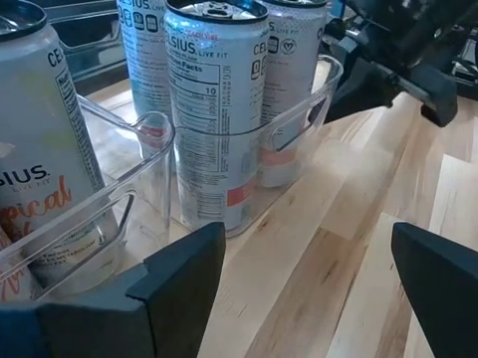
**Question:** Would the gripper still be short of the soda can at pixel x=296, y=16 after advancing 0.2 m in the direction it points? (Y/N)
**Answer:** N

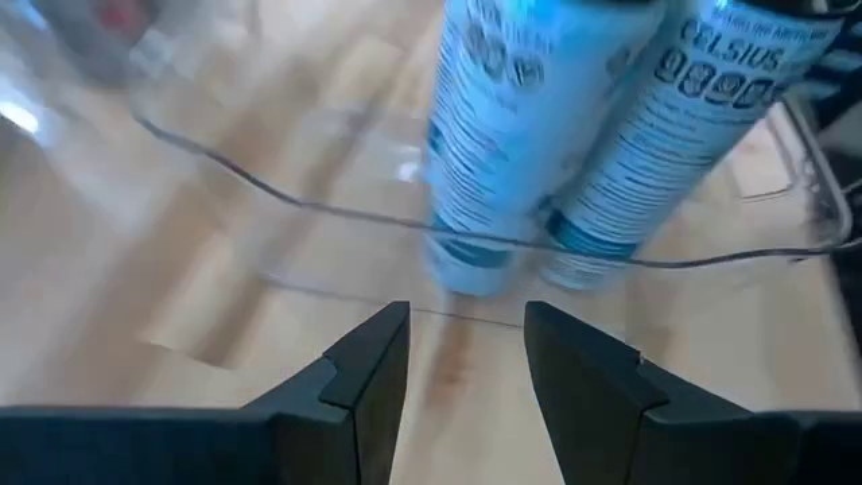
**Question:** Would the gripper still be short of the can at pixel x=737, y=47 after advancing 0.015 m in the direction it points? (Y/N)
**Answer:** Y

